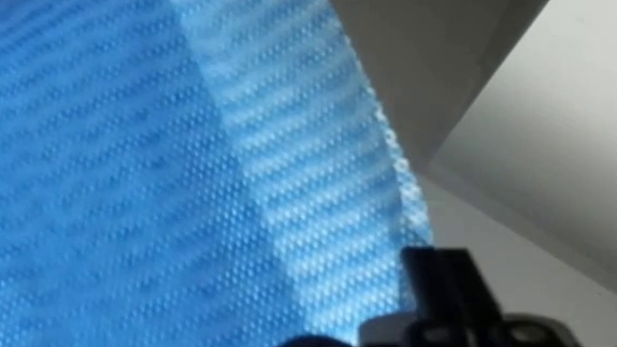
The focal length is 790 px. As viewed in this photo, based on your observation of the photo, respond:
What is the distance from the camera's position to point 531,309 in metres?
0.476

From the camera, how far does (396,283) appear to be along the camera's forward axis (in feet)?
0.575

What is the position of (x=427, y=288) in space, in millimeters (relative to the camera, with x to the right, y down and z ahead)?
(22, 21, 144)

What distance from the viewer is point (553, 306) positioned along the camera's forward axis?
19.15 inches

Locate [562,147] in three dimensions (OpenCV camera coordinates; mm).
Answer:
(159, -16, 498)

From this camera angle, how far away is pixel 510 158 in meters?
0.517

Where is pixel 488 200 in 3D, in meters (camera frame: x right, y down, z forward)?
(0.121, 0.019, 0.534)

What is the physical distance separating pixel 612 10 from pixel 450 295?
1.123ft

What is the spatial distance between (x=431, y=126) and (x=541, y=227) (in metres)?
0.103

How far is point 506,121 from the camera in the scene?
19.68 inches

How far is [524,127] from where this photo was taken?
0.499 m

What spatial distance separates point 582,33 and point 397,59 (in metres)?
0.178

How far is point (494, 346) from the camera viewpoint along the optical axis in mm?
122

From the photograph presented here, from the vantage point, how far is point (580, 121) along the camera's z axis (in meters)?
0.481

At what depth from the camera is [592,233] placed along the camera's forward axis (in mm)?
532
